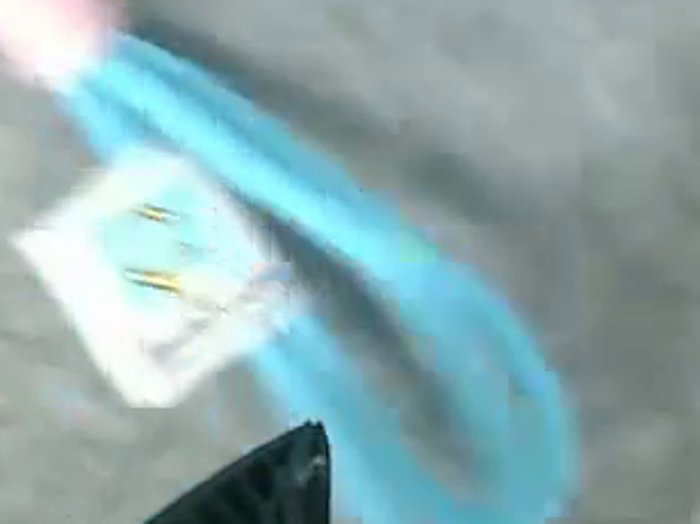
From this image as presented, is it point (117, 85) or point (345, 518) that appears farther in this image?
point (345, 518)

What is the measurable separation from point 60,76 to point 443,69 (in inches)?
2.18

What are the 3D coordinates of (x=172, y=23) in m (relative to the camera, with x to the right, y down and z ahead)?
(-0.025, -0.034, 0.151)

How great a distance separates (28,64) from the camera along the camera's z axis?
154 millimetres

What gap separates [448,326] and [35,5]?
0.252ft

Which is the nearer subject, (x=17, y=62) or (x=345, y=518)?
(x=17, y=62)

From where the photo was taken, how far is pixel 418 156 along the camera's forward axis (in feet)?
0.513

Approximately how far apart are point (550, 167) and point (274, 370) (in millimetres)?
55

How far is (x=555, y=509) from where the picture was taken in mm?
174

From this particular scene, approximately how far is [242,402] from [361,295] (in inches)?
1.08

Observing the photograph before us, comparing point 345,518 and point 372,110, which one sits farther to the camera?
point 345,518

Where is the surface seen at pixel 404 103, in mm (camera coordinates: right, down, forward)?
(8, -24, 154)

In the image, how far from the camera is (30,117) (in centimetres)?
15.6

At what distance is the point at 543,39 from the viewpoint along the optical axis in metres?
0.150

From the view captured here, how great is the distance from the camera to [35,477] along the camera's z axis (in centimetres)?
17.7

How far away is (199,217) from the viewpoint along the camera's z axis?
159 millimetres

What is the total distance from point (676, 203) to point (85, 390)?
0.327 ft

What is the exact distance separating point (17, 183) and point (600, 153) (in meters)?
0.088

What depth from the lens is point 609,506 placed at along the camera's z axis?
175 millimetres

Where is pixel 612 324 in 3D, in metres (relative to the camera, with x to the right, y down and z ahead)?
(0.043, 0.010, 0.164)

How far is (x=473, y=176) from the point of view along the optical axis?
157 mm
